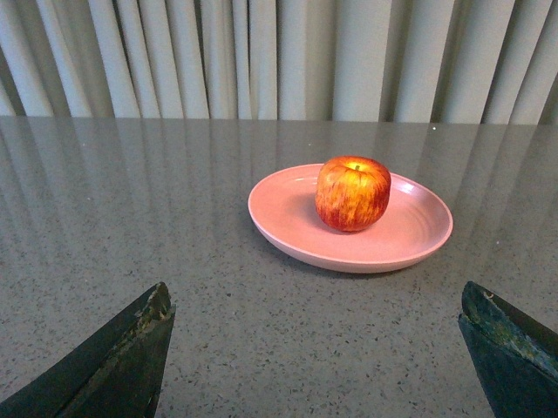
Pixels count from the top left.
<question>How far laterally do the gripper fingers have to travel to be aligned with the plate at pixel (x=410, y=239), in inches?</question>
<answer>right by 4.5 in</answer>
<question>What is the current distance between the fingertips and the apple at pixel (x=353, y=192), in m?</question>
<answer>0.207 m</answer>
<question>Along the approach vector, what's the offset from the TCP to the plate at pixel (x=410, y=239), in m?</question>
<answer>0.191 m</answer>
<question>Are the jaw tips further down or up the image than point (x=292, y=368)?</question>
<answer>up</answer>
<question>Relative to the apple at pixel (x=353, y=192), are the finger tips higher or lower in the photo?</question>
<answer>lower</answer>
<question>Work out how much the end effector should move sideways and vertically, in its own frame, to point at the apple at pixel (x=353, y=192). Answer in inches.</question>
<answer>right by 2.2 in, then down by 2.5 in</answer>
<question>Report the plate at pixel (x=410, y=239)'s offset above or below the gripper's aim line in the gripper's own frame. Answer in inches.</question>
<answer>down by 4.5 in</answer>
